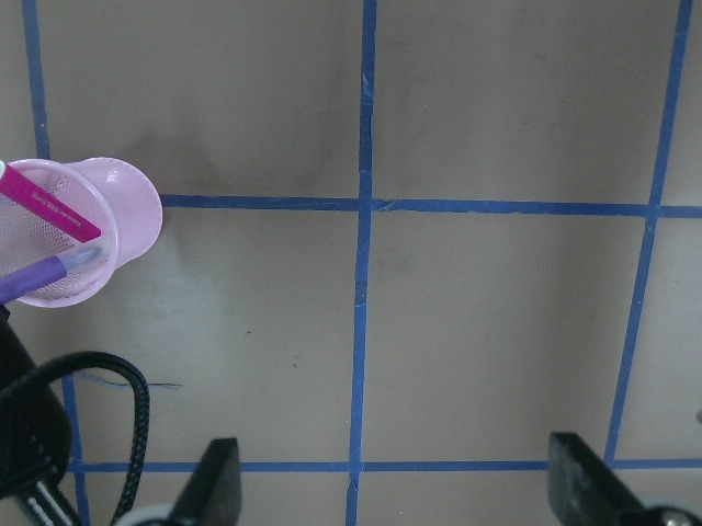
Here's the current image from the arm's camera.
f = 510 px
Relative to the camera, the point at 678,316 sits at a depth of 442 millimeters.
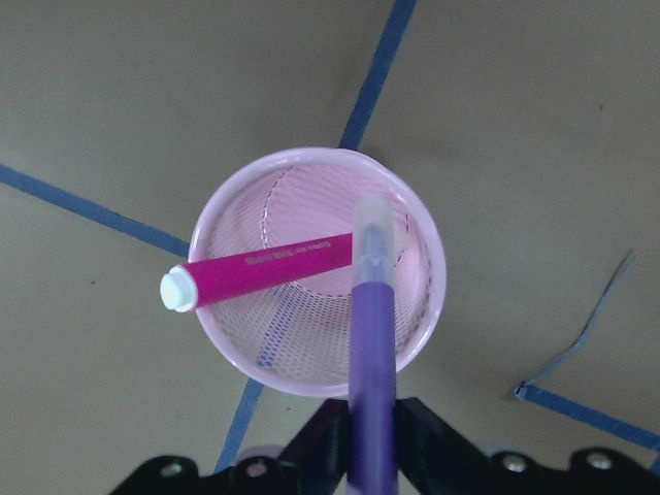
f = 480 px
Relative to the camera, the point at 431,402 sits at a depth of 281 millimeters.
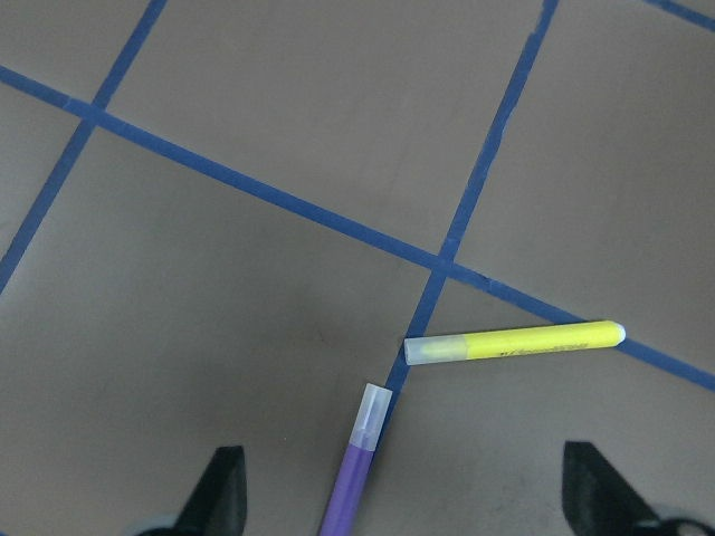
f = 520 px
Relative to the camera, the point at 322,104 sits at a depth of 337 millimeters.
